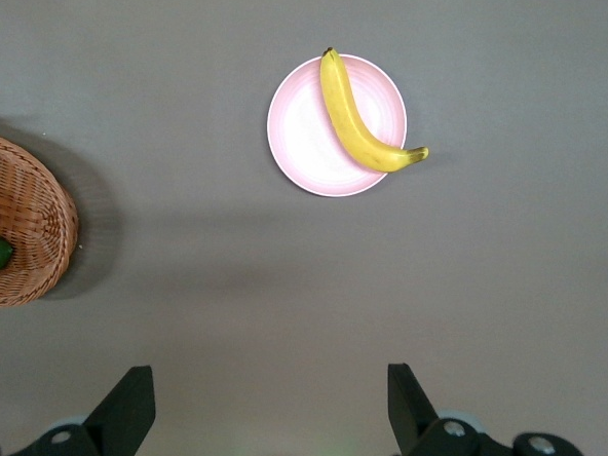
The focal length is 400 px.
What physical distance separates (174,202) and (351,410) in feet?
1.46

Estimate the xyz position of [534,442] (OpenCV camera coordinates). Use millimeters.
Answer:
(56, 52, 97)

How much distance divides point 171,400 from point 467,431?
0.67 metres

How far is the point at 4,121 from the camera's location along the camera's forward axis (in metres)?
0.58

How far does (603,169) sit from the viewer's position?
0.59 metres

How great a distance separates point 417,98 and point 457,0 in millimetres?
140

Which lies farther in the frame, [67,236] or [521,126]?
[521,126]

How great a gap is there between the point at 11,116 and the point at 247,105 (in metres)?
0.35

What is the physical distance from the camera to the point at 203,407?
2.182 ft

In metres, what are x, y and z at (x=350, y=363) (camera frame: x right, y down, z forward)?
(0.076, 0.220, 0.648)

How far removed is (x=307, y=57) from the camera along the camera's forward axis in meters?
0.56

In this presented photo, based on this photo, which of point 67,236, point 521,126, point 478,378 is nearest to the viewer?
point 67,236

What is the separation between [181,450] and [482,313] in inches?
21.89

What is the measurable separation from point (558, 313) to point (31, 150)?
0.85 m

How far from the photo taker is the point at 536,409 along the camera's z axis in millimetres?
660

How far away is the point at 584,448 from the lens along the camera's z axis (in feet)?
2.21

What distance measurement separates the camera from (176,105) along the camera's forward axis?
57.7cm

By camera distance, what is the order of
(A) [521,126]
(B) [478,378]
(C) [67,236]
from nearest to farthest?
(C) [67,236] < (A) [521,126] < (B) [478,378]

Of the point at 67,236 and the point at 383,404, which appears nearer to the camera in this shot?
the point at 67,236

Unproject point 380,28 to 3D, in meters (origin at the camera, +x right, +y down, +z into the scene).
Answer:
(0.108, -0.282, 0.557)

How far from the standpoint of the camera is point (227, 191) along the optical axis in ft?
1.97

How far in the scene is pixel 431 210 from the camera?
603mm

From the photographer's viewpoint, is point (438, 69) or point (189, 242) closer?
point (438, 69)
